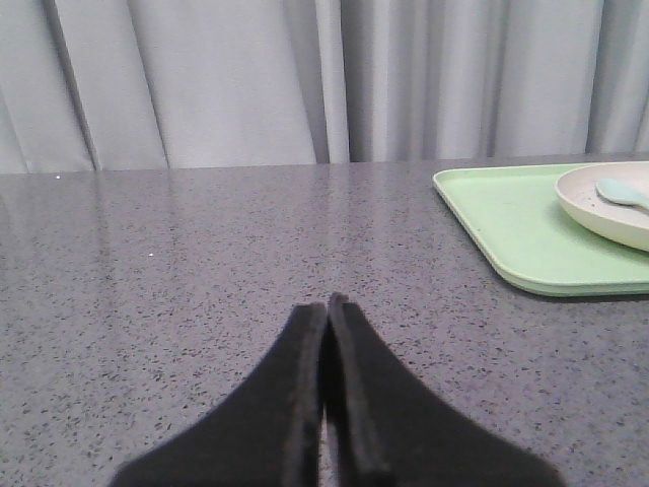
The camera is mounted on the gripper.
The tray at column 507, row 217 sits 0.439 m from the camera.
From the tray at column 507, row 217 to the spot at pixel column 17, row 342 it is 0.377 m.
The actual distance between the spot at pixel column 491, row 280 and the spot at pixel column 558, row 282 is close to 0.046 m.
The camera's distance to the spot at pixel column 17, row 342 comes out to 0.291 m.
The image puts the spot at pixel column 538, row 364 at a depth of 0.252 m.
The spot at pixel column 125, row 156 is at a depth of 0.649 m.
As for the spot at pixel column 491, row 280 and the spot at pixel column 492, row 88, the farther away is the spot at pixel column 492, row 88.
